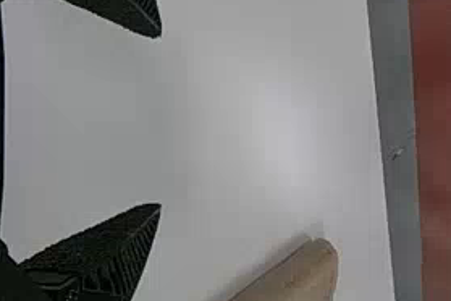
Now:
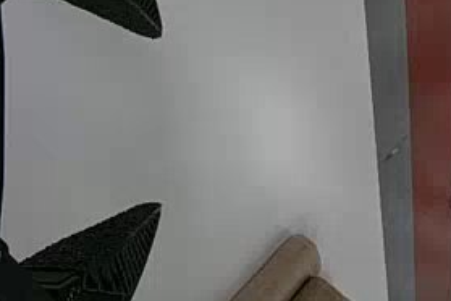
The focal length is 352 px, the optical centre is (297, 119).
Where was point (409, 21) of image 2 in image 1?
[413, 20]
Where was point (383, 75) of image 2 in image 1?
[387, 74]
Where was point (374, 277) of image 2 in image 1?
[378, 274]
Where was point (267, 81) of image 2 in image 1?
[264, 68]
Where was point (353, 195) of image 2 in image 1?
[355, 188]
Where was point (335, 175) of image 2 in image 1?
[336, 167]
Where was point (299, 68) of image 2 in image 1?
[297, 55]
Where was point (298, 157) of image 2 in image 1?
[297, 147]
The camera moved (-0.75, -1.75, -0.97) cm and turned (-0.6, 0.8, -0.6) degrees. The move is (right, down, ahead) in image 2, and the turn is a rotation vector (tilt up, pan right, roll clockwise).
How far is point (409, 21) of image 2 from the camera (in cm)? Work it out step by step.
In image 1: (413, 20)
Lens distortion: small
Without the rotation = (413, 20) rotated by (0.6, -0.8, 0.6) degrees = (409, 18)
Parallax in y = 18 - 21 = -3 px, too small to triangulate
Estimated depth ~ 217.1 cm
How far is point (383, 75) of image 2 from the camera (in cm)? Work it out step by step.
In image 1: (387, 74)
Lens distortion: small
Without the rotation = (387, 74) rotated by (0.6, -0.8, 0.6) degrees = (382, 71)
Parallax in y = 71 - 75 = -4 px, too small to triangulate
Estimated depth ~ 206.3 cm
